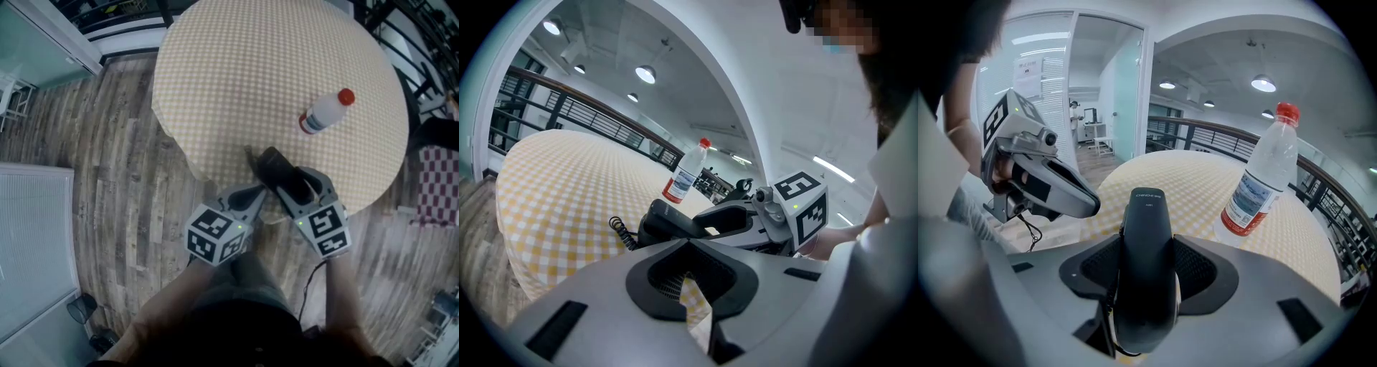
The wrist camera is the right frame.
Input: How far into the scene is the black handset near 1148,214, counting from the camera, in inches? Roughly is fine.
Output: Close to 5 in.
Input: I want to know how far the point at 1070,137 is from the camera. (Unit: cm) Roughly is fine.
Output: Roughly 108 cm from the viewpoint.
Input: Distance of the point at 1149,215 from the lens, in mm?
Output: Maybe 120 mm.
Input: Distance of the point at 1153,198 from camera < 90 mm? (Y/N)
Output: N.
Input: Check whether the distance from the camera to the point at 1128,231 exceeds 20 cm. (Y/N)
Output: N.
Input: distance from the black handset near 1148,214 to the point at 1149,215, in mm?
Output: Around 2 mm.
